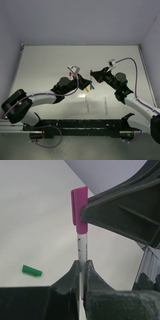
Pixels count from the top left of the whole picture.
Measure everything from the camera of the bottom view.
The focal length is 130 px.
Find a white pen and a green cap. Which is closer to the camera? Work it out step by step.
White pen: at (82, 245), depth ≈ 12.8 cm
Green cap: at (32, 270), depth ≈ 27.1 cm
Compare the depths: 12.8 < 27.1
Closer: white pen
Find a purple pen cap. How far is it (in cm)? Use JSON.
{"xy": [79, 210], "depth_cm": 11.3}
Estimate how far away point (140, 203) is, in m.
0.122
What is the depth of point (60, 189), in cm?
48.9
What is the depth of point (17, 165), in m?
0.416
